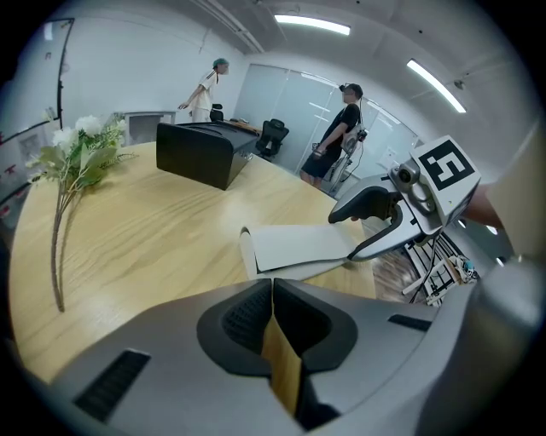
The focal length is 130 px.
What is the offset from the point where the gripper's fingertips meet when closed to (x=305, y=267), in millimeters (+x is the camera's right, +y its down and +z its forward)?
(28, 3, 21)

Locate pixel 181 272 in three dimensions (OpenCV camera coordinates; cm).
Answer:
(-8.1, 5.2, 9.7)

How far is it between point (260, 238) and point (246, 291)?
0.169 feet

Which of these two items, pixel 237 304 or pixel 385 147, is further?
pixel 385 147

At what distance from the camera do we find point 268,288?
9.7 centimetres

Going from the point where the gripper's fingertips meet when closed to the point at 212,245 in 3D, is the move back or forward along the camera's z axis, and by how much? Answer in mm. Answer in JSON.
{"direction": "forward", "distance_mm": 21}

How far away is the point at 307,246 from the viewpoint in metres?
0.138

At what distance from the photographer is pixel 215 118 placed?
241.6 cm

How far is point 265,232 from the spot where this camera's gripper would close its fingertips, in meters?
0.043

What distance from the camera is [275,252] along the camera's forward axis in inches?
4.64

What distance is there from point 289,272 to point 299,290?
0.037 meters

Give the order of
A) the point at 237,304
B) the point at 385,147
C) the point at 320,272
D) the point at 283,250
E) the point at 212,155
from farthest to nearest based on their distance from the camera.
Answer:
the point at 385,147, the point at 212,155, the point at 320,272, the point at 283,250, the point at 237,304

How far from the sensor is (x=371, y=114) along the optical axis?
2.031m

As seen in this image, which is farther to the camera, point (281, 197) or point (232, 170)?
point (281, 197)

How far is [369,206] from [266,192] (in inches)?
7.42

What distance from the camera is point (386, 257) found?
173.5 cm

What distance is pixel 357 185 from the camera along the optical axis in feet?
0.595

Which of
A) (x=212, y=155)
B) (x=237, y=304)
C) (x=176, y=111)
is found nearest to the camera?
(x=237, y=304)

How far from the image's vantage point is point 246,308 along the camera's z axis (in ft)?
0.228

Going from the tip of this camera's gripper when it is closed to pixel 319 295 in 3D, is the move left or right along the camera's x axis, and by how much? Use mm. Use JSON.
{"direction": "right", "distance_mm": 22}

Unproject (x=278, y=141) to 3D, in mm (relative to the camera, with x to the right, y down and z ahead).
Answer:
(140, -1550, 2489)

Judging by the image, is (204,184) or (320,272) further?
(204,184)

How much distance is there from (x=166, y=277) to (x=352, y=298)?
0.462 feet

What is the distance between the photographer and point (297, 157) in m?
3.020

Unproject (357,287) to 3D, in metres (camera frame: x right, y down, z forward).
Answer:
(0.121, 0.102, 0.149)

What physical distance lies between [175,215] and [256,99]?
152.17 inches

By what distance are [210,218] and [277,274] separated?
107mm
